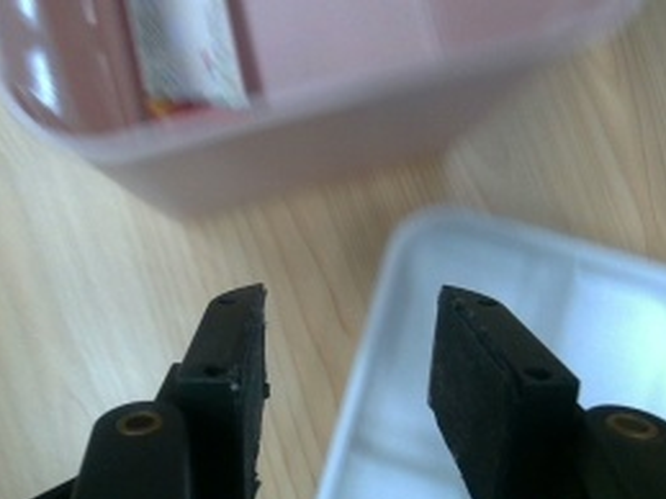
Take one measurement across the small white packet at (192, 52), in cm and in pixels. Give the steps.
Actual size ≈ 4.4 cm
Endpoints: (139, 63), (235, 44)
Size in the image = √((235 − 139)² + (63 − 44)²) = 98 px
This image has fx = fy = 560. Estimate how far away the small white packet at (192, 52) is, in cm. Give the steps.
Depth = focal length × actual size / size in the image = 560 × 4.4 / 98 = 25.1 cm
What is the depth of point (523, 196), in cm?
25.8
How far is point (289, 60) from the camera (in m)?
0.254
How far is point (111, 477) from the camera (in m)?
0.061
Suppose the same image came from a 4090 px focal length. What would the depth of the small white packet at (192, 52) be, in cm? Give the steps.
Depth = focal length × actual size / size in the image = 4090 × 4.4 / 98 = 183.6 cm
